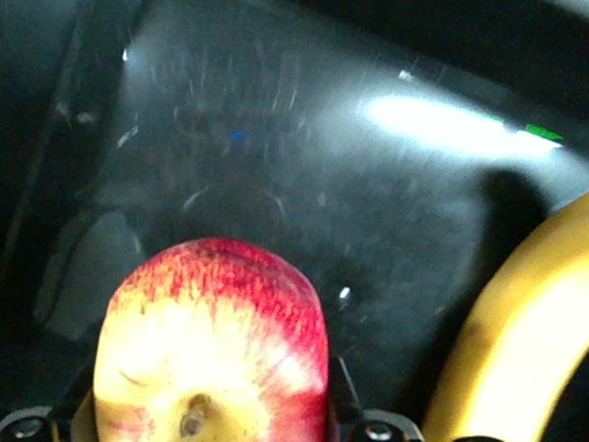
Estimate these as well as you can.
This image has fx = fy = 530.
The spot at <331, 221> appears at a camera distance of 238 mm.
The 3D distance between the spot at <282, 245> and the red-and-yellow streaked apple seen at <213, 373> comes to 116 mm.
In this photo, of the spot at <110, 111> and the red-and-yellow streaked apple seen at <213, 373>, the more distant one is the spot at <110, 111>.
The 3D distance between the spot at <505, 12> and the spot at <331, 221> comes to 112 mm.
